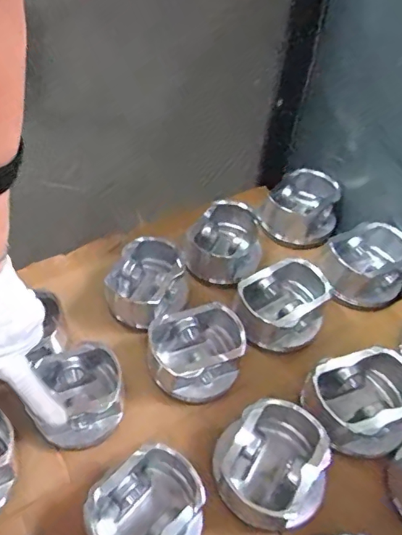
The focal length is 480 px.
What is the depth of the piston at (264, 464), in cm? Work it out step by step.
Edges: (273, 398), (273, 531)
Actual size ~ 11.6 cm
Apparent size = 531 - 398 = 133 px
Distance from the camera = focal length * actual size / apparent size = 480 * 11.6 / 133 = 41.9 cm
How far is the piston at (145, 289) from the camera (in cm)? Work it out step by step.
Edges: (144, 236), (144, 330)
Actual size ~ 10.7 cm
Apparent size = 330 - 236 = 94 px
Distance from the camera = focal length * actual size / apparent size = 480 * 10.7 / 94 = 54.6 cm
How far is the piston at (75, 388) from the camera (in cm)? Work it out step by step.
Edges: (79, 343), (79, 450)
Actual size ~ 10.6 cm
Apparent size = 450 - 343 = 107 px
Distance from the camera = focal length * actual size / apparent size = 480 * 10.6 / 107 = 47.6 cm
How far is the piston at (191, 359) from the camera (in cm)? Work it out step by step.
Edges: (200, 305), (199, 404)
Actual size ~ 10.1 cm
Apparent size = sqrt((200 - 199)**2 + (404 - 305)**2) = 99 px
Distance from the camera = focal length * actual size / apparent size = 480 * 10.1 / 99 = 49.0 cm
